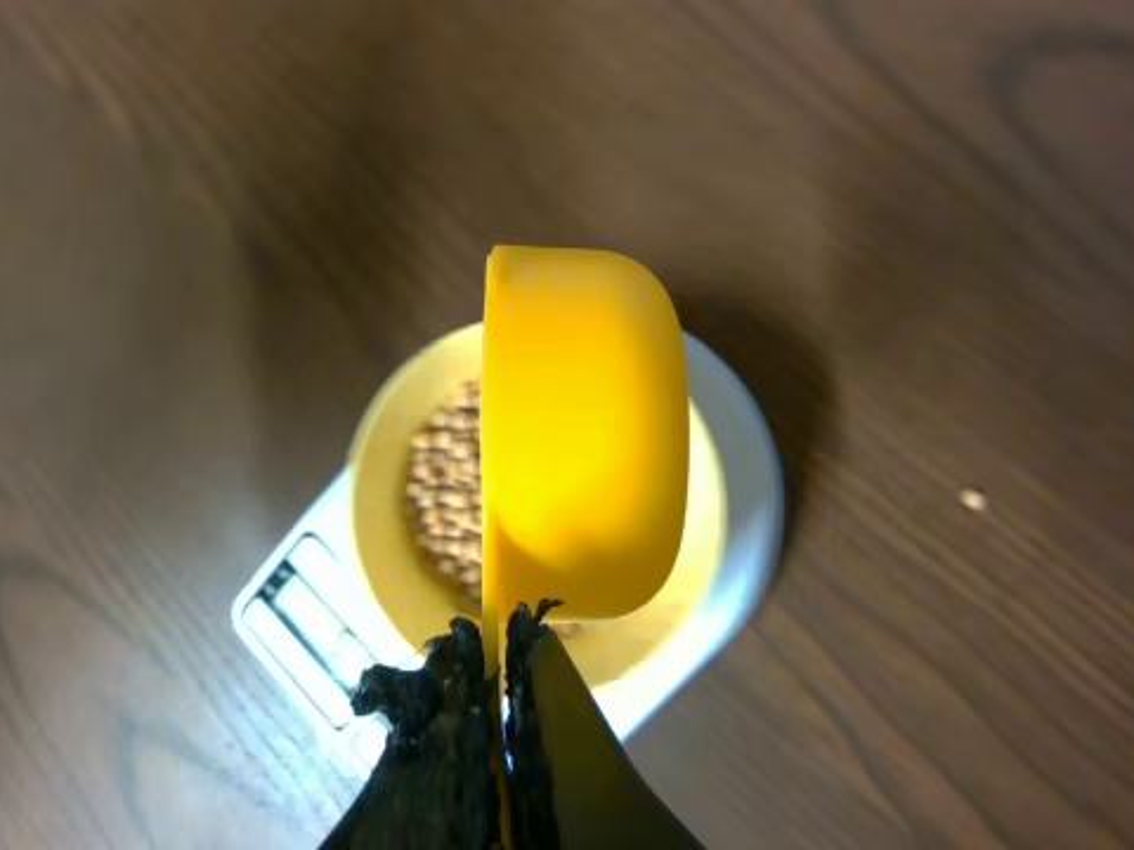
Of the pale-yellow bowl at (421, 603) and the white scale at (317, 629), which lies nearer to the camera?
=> The pale-yellow bowl
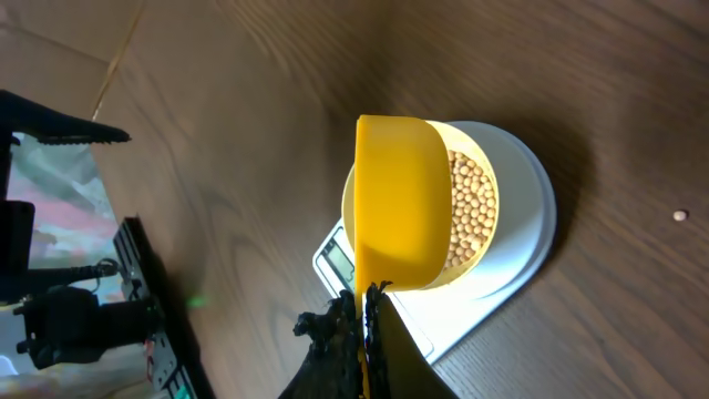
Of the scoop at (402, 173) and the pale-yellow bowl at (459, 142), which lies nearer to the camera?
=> The scoop
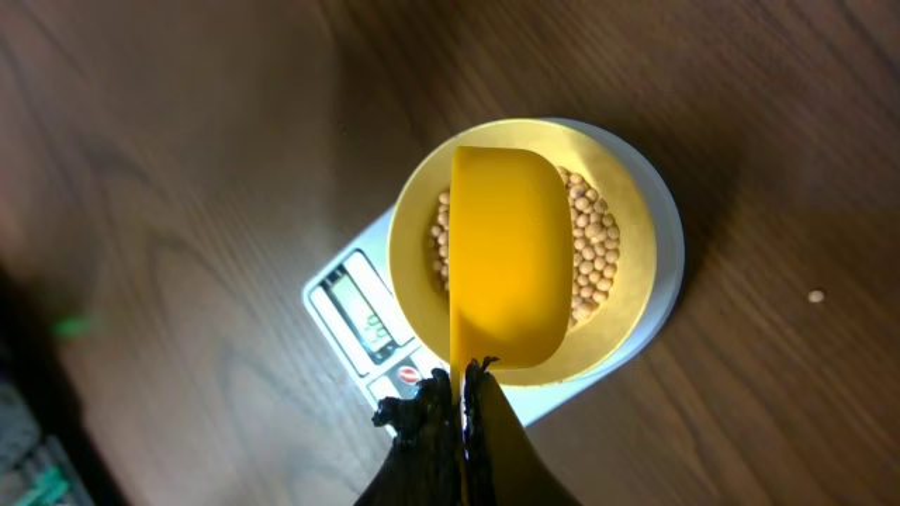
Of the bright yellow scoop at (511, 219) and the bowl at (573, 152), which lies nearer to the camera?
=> The bright yellow scoop
